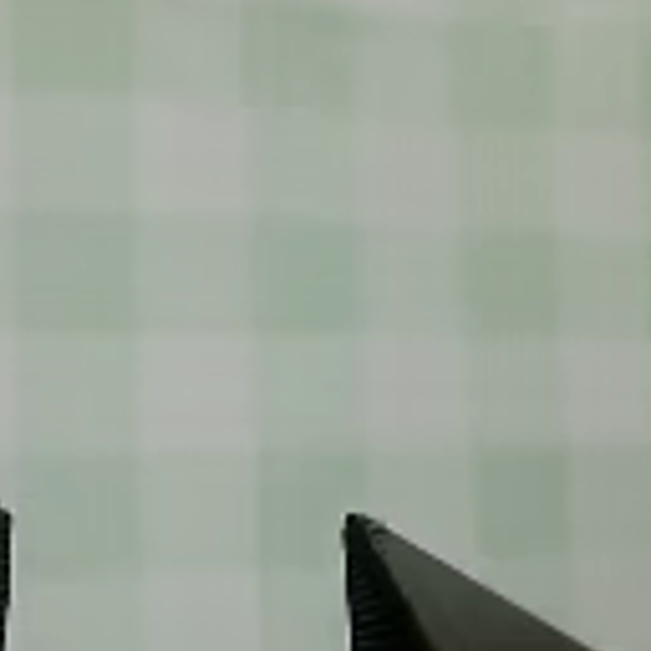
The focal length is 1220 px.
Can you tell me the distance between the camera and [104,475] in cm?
37.0

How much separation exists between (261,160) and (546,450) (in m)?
0.140

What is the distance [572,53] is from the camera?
17.85 inches

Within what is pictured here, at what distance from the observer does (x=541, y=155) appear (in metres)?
0.444

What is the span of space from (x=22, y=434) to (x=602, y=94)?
0.242m

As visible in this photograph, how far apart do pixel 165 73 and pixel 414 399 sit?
13.5 cm

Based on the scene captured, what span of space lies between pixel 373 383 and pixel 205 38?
0.126m

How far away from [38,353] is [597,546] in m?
0.205

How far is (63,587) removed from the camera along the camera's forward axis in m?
0.361

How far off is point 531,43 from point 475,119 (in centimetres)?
3.8

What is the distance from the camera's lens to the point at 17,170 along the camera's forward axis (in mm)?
370

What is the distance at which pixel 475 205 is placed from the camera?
0.431 m

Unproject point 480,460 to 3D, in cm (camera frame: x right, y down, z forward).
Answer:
(5.2, 4.6, 42.0)

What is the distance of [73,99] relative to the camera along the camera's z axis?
0.380 meters

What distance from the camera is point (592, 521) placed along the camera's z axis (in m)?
0.433

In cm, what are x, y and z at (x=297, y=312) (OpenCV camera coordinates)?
(-0.9, -0.4, 40.1)

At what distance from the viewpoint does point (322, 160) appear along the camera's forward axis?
41.1cm

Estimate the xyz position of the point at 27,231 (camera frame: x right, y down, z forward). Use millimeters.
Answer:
(-91, -29, 370)
